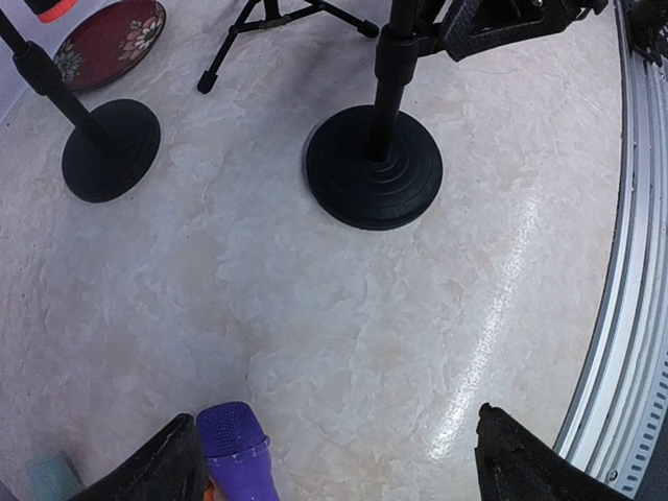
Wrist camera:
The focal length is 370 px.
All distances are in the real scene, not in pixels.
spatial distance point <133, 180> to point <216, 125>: 9 cm
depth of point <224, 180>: 30 cm
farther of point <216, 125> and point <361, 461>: point <216, 125>
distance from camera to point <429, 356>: 26 cm
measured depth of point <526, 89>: 33 cm
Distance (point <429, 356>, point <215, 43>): 37 cm
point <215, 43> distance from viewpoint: 34 cm
